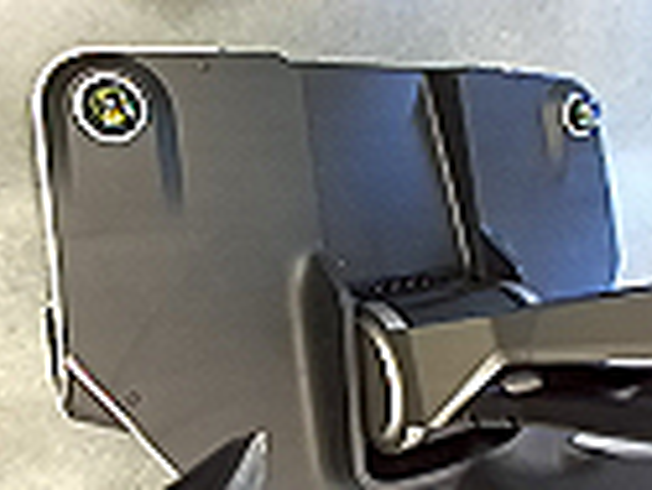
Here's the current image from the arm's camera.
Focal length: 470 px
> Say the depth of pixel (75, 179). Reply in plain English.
Pixel (75, 179) lies at roughly 373 mm from the camera.
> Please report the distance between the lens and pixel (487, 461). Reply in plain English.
Pixel (487, 461) appears at a camera distance of 459 mm.
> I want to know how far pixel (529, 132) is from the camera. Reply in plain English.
Pixel (529, 132) appears at a camera distance of 573 mm.
